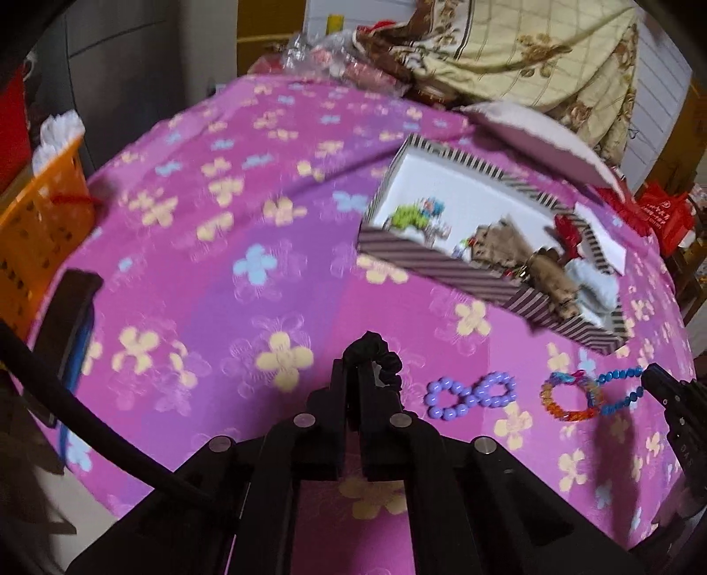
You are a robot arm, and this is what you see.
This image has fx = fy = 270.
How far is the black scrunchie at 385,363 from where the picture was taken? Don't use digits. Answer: Twelve centimetres
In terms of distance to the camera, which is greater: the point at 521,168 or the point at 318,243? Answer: The point at 521,168
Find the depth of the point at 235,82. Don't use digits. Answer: Forty-seven centimetres
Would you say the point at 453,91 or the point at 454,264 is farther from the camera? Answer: The point at 453,91
